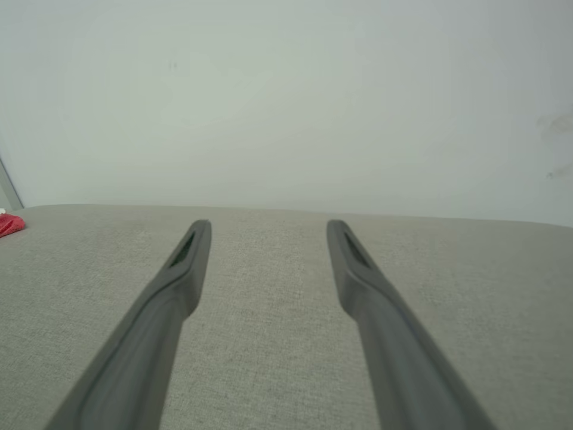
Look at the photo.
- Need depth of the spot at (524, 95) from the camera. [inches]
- ~20.2 inches.
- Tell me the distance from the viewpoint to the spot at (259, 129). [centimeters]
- ~61.9 centimeters.
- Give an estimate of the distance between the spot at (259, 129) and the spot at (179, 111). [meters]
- ~0.192 meters.
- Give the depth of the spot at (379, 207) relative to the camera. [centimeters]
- ~64.6 centimeters.
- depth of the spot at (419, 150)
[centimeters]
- ~58.3 centimeters.
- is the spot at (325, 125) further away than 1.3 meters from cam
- No.
